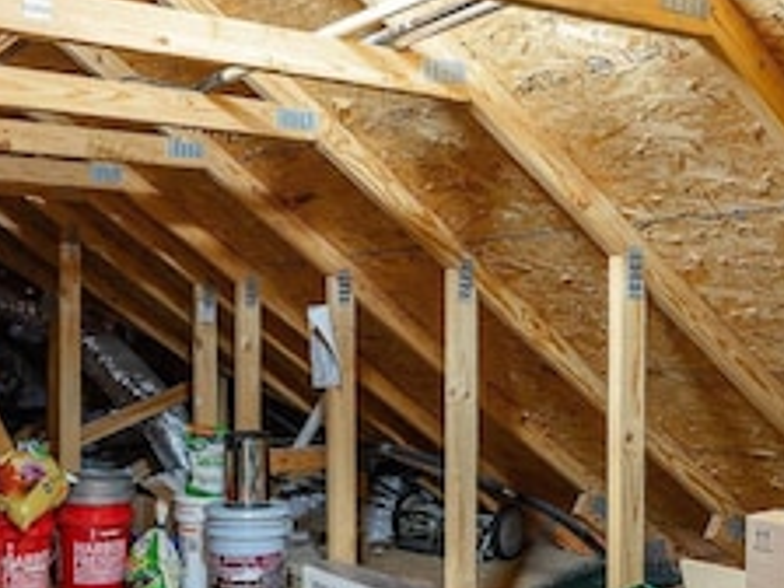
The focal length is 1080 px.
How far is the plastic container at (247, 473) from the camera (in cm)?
496.5
